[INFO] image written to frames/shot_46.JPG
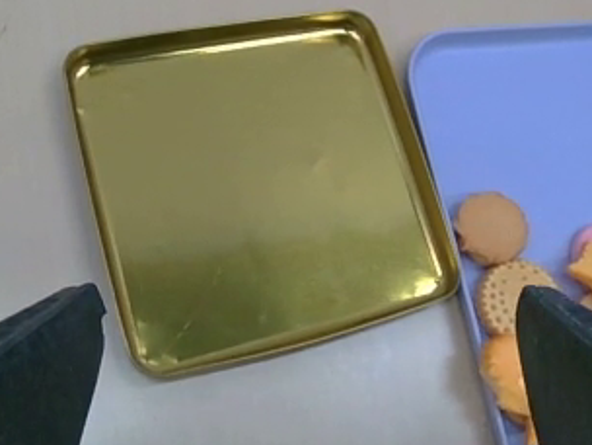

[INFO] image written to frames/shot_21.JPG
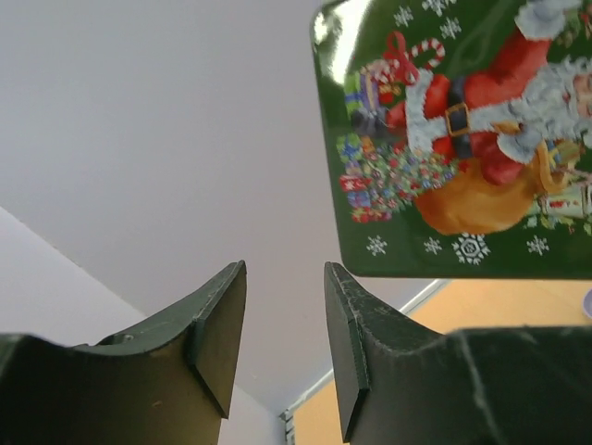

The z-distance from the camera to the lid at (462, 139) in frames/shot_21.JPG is 7.2 inches.
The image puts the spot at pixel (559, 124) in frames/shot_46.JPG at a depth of 17.8 inches.
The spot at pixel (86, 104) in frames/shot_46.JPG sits 15.6 inches from the camera.
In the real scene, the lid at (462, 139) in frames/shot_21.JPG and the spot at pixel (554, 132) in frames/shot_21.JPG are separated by 1.5 inches, point to point.
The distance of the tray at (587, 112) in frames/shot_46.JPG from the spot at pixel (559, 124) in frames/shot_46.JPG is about 0.9 inches.
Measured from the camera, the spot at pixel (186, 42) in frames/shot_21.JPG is 21.6 inches away.
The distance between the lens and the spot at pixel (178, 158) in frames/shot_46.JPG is 15.6 inches.
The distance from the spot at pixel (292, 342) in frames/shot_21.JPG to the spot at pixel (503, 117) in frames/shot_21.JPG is 26.0 inches.
